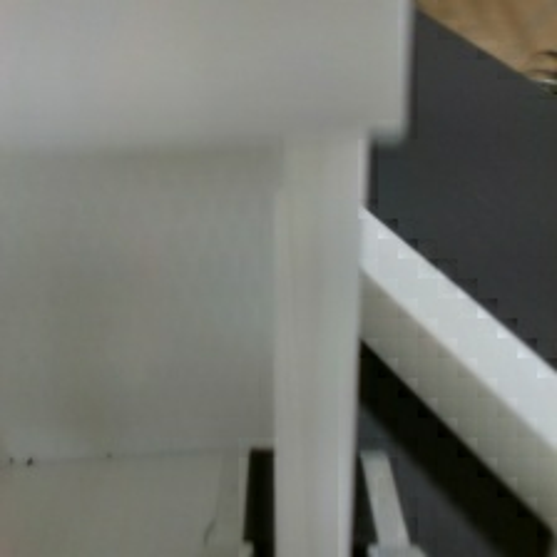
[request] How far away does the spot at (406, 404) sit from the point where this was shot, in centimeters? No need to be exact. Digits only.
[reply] 19
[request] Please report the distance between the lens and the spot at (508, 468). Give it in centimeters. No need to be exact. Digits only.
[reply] 17
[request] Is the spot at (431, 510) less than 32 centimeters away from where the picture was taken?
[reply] Yes.
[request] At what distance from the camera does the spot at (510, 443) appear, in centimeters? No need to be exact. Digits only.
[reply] 17
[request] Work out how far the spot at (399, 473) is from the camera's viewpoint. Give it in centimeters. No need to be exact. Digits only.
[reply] 18
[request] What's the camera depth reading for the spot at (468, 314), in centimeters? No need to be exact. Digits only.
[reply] 18
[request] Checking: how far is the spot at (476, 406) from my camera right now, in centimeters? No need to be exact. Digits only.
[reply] 17
